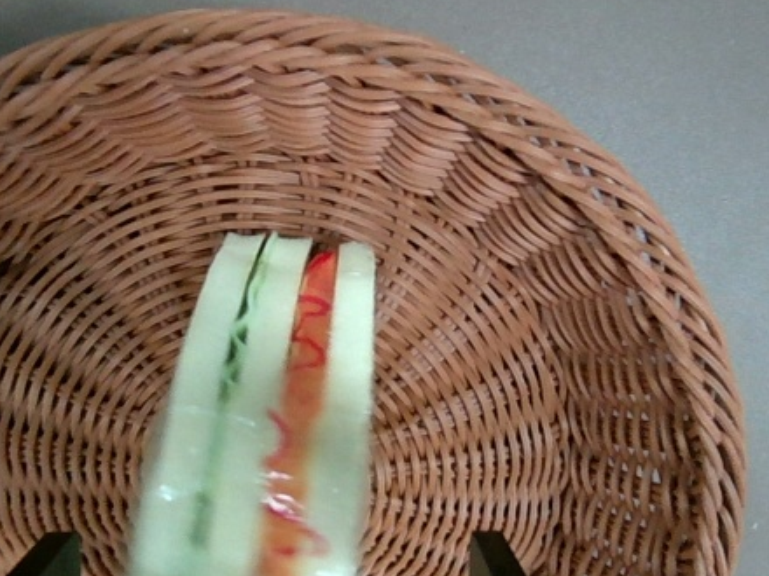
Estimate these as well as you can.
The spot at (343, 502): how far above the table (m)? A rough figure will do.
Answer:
0.07 metres
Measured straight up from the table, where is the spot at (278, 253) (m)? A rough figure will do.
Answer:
0.04 metres
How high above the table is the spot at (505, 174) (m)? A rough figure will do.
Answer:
0.04 metres
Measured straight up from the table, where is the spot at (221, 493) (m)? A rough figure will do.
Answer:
0.08 metres
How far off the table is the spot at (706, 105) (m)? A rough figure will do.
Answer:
0.00 metres
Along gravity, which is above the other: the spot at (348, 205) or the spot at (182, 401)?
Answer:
the spot at (182, 401)
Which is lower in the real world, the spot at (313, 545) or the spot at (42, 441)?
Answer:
the spot at (42, 441)
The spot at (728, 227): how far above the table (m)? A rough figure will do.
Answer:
0.00 metres
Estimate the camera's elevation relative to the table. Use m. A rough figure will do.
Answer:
0.22 metres
